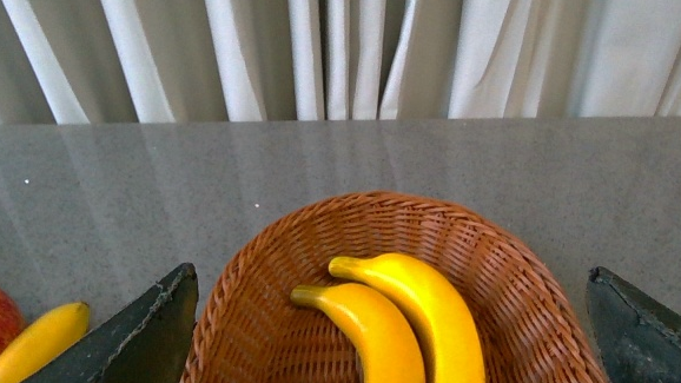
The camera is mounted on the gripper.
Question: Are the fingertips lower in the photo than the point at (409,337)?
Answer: No.

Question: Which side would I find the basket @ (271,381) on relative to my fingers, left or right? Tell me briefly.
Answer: The basket? left.

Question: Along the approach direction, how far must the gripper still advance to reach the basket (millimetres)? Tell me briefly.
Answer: Close to 131 mm.

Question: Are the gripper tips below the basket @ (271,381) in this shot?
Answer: No.

